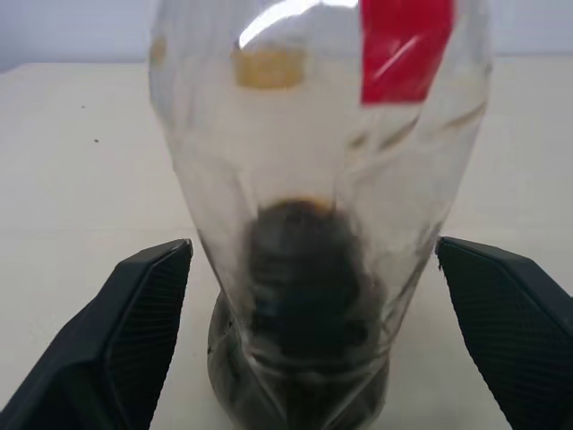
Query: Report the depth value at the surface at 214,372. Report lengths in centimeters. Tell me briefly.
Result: The camera is 9.1 cm from the surface at 214,372.
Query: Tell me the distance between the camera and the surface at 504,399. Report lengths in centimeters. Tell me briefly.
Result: Looks like 7.2 cm.
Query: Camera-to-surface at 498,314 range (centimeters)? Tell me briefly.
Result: It's about 7.4 cm away.
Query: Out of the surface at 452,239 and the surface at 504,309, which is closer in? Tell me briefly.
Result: That would be the surface at 504,309.
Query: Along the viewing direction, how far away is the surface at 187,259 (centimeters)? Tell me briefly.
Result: Roughly 9.6 cm.
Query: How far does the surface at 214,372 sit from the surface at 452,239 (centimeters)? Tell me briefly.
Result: I'd say 7.3 cm.
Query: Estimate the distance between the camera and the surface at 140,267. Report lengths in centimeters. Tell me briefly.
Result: Looks like 7.4 cm.
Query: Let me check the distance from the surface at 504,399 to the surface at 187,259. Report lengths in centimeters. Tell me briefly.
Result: Just about 7.9 cm.
